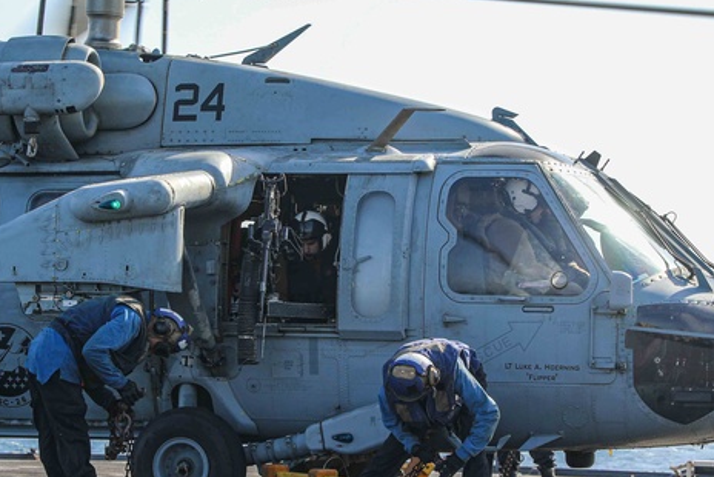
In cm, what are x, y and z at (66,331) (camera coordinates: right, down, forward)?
(-226, 72, 1348)

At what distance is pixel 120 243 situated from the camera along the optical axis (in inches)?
538

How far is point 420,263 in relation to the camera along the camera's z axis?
14.2 metres

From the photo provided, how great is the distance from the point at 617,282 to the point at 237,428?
133 inches

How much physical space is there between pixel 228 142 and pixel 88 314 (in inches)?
93.5

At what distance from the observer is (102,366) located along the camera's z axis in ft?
43.6

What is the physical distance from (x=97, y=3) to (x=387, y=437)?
4.83 meters

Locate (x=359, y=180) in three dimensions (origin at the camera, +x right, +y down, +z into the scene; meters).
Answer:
(0.02, -0.48, 14.59)

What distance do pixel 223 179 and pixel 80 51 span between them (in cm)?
200

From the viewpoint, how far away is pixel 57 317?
544 inches

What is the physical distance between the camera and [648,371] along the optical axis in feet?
45.5

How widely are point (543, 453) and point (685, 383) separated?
2.93 m

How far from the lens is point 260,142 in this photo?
15.1 metres

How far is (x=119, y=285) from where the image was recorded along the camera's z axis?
44.8 ft

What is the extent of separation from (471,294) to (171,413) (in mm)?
2637

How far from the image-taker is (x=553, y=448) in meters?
14.4

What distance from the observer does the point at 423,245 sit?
1427 cm

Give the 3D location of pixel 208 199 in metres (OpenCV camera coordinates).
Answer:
(-1.19, -0.32, 13.98)
